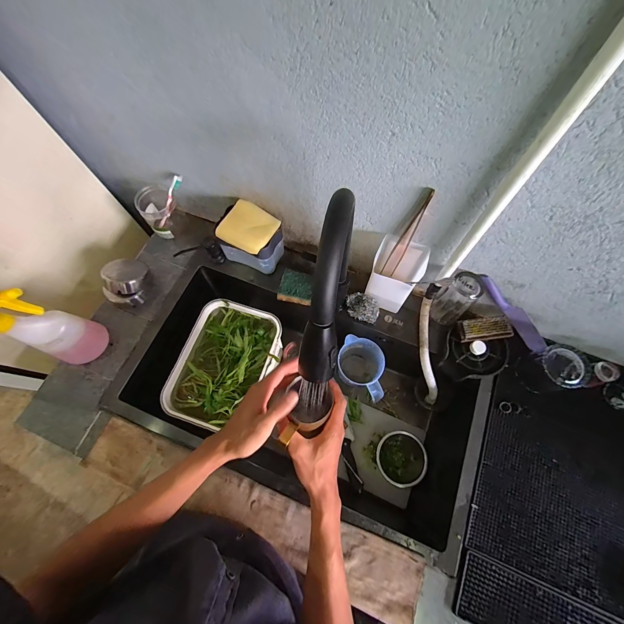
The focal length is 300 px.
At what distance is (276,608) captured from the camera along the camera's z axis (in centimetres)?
36.5

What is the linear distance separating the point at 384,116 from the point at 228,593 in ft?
1.950

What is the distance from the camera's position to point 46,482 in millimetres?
1359

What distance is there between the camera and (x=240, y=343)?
2.306 feet

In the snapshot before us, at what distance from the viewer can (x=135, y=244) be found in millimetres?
896

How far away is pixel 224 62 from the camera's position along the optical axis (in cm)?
40.1

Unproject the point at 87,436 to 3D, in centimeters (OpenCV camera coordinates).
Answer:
(-45.0, 25.0, 59.9)

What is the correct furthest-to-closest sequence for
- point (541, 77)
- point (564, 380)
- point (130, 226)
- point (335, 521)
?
point (130, 226)
point (564, 380)
point (335, 521)
point (541, 77)

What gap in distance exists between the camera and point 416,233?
0.553 meters

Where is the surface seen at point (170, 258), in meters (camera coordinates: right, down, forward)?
(-0.352, -0.134, 0.744)

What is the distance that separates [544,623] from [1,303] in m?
1.006

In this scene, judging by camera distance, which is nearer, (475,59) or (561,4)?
(561,4)

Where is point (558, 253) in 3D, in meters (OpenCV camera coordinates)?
(0.382, -0.090, 0.463)

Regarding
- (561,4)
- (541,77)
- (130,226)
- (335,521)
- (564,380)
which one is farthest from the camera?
(130,226)

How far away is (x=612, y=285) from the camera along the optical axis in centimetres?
47.4

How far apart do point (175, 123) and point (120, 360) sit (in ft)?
1.635

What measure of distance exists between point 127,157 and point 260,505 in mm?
805

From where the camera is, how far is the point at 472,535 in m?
0.537

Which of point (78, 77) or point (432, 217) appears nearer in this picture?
point (432, 217)

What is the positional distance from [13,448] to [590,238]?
2.155m

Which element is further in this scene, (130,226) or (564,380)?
(130,226)

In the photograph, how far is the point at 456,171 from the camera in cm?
41.0

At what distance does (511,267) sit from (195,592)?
2.111 feet
